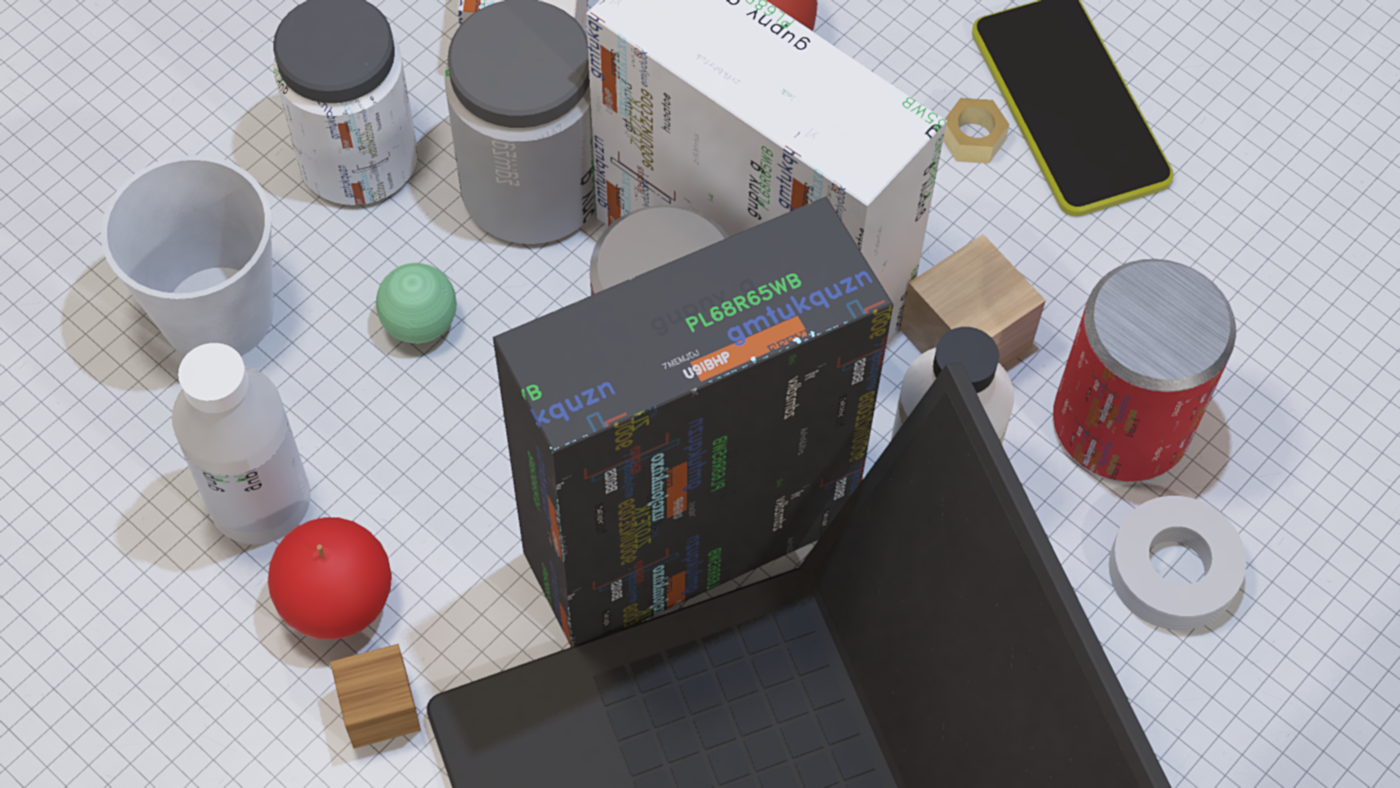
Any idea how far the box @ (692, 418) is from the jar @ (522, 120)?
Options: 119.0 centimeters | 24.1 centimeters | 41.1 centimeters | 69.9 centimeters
24.1 centimeters
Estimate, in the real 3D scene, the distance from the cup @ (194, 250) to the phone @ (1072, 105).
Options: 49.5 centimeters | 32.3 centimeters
49.5 centimeters
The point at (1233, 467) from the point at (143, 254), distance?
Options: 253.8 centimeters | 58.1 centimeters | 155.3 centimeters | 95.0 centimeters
58.1 centimeters
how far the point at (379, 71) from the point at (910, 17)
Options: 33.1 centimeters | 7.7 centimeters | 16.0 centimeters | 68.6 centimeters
33.1 centimeters
